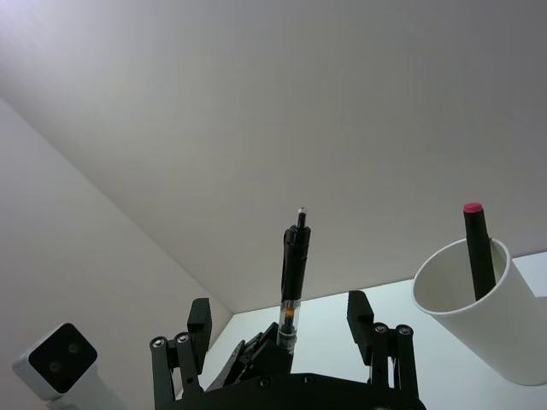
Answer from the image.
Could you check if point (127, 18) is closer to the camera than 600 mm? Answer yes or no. Yes.
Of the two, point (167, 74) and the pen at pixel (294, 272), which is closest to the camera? The pen at pixel (294, 272).
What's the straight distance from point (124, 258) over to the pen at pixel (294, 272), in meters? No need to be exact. Around 0.72 m.
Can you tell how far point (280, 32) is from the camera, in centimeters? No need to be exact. Around 35 cm.
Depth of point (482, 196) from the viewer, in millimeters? Around 373 mm.
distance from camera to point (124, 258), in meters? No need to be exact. Around 0.80 m.
